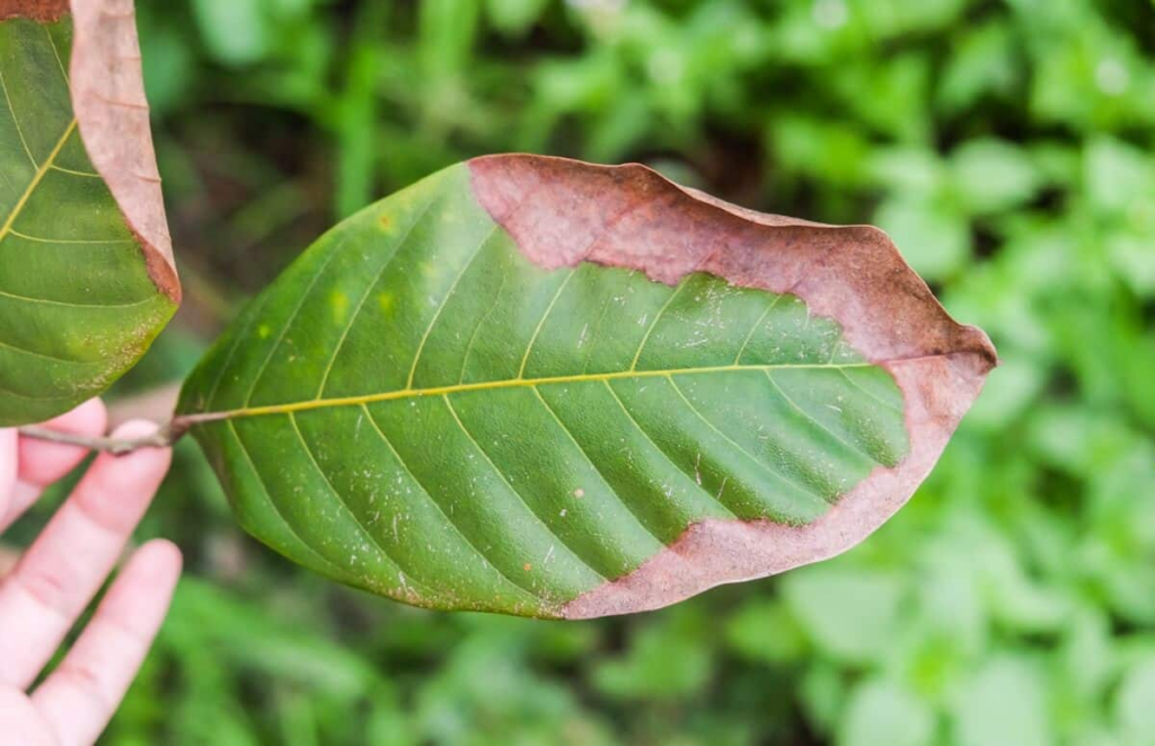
- distance from the yellow midrib @ column 500, row 386 to the plant stem @ column 105, row 441?
- Approximately 106 millimeters
- Please work out how wide the plant stem @ column 105, row 441 is.
- Approximately 3 millimeters
- Along the viewing direction, how far away is the plant stem @ column 105, row 441?
- Approximately 336 millimeters
- Report the depth value at the yellow midrib @ column 500, row 386.
- Approximately 306 millimeters
- The yellow midrib @ column 500, row 386 length?
- Approximately 166 millimeters
